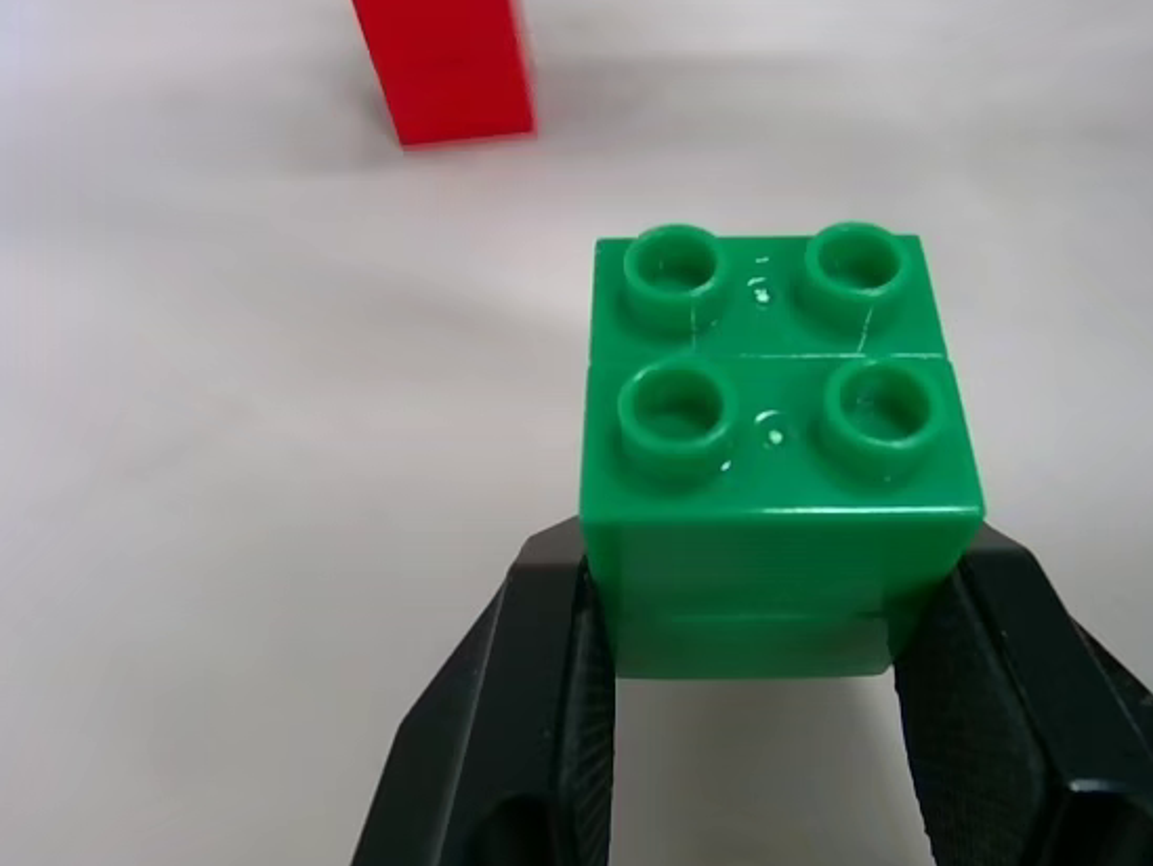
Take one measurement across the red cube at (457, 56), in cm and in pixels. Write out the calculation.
Physical span: about 3.0 cm
Opposite edges: (375, 68), (521, 48)
Span in pixels = sqrt((521 - 375)^2 + (68 - 48)^2) = 147 px
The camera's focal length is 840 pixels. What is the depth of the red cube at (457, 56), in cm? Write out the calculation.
Depth = focal length * physical span / span in pixels = 840 * 3.0 / 147 = 17.1 cm
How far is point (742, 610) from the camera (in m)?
0.078
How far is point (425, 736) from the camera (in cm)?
6.4
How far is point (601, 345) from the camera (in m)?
0.077
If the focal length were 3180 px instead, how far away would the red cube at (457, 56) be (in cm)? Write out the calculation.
Depth = focal length * physical span / span in pixels = 3180 * 3.0 / 147 = 64.9 cm
